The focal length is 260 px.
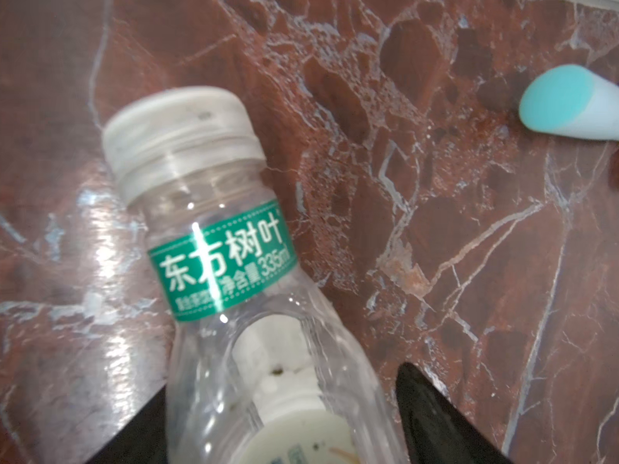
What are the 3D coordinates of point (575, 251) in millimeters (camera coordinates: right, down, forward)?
(168, 11, 173)

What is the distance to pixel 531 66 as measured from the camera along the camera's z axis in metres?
0.148

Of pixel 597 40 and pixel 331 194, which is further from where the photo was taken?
pixel 597 40

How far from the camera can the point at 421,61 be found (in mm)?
127

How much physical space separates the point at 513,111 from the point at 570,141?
0.048 metres

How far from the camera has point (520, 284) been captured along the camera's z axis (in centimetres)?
16.1

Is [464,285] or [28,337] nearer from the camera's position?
[28,337]

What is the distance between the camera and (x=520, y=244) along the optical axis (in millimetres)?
158

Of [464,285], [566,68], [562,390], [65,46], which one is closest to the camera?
[65,46]

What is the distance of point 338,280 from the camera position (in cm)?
12.3

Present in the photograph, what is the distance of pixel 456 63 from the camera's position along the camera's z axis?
5.23 inches

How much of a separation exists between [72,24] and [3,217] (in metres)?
0.065

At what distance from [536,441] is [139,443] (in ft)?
0.780

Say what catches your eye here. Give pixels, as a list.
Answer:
- green-label bottle (224, 257)

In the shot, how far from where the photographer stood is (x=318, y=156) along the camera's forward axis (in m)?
0.115

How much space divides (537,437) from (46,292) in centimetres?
28.0

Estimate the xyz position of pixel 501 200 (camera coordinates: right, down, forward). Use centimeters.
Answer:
(10.6, -1.6, 15.0)

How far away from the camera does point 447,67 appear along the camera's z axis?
0.431ft
